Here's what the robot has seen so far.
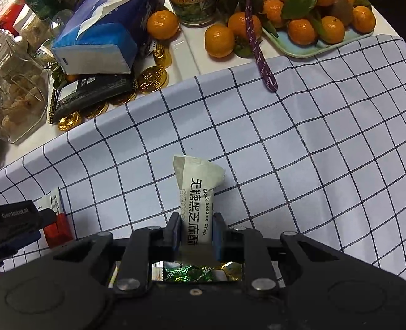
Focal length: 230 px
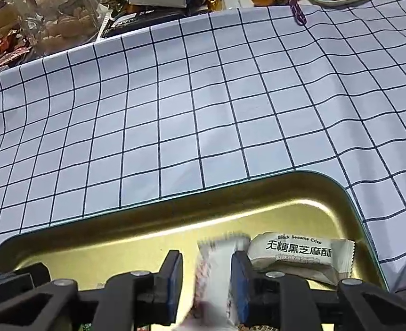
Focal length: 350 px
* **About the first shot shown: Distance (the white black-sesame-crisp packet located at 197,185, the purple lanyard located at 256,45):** 19.3 centimeters
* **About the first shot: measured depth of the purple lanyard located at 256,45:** 23.6 centimeters
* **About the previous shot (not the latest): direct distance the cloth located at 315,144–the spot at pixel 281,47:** 12.6 centimeters
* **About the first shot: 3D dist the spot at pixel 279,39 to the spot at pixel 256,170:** 17.7 centimeters
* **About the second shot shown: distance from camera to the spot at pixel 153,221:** 27.6 centimeters
